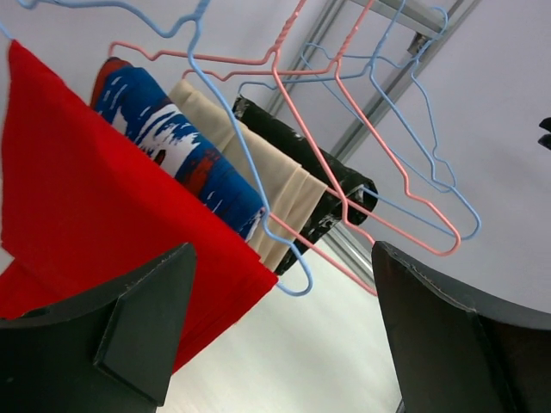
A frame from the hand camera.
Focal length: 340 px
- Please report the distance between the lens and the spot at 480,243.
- 75.4 cm
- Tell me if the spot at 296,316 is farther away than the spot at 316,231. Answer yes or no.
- yes
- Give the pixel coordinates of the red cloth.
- 86,215
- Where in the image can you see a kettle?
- I can't see the kettle here.
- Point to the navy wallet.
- I can't spot any navy wallet.
